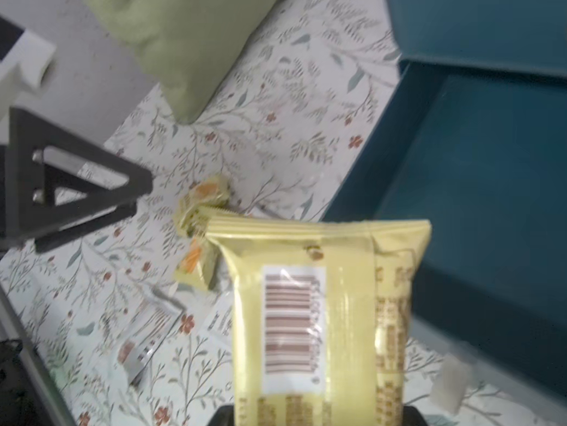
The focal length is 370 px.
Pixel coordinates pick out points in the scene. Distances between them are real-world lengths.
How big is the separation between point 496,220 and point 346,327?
0.182 m

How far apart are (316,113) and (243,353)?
39.6 centimetres

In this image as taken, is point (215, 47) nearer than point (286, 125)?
No

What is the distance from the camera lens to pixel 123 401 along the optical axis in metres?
0.369

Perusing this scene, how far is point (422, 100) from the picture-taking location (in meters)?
0.251

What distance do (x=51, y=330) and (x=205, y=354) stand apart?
0.229 metres

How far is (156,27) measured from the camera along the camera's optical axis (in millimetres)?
463

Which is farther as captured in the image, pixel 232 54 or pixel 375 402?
pixel 232 54

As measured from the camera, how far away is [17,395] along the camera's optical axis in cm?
41.0

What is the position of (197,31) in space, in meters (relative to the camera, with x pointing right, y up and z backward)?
(-0.108, 0.217, -0.487)

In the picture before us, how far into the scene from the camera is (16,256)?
0.568 metres

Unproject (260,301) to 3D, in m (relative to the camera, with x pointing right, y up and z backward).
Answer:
(-0.005, -0.019, -0.084)

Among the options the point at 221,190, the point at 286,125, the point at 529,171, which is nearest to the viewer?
the point at 529,171

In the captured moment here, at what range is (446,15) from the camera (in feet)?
0.582

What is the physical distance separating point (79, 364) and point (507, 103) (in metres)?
0.471

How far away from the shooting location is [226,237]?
85mm

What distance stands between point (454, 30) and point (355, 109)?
0.803 ft

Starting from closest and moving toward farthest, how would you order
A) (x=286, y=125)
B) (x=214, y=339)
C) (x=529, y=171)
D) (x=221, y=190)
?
1. (x=529, y=171)
2. (x=214, y=339)
3. (x=221, y=190)
4. (x=286, y=125)

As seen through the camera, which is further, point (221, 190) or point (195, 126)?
point (195, 126)

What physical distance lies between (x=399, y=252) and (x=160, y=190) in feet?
1.508

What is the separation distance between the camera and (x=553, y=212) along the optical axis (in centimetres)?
20.3

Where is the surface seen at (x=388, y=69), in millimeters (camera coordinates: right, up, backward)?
(129, 162, -434)

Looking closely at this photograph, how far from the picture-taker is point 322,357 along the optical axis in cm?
8.0
